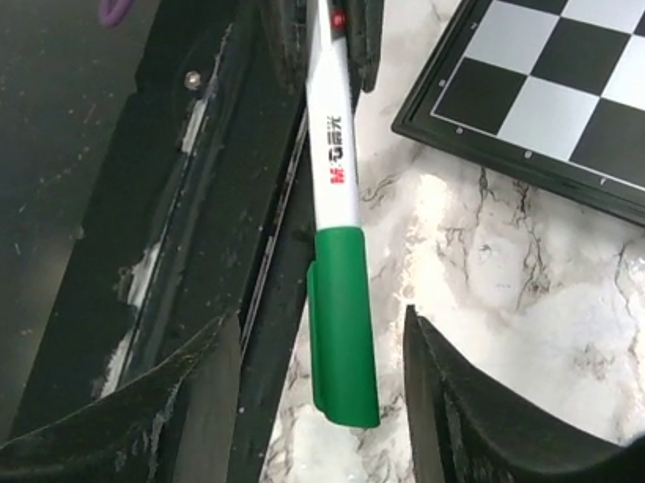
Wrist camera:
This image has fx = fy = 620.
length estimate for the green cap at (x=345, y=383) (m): 0.040
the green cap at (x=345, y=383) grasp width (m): 0.013
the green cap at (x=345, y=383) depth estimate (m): 0.124
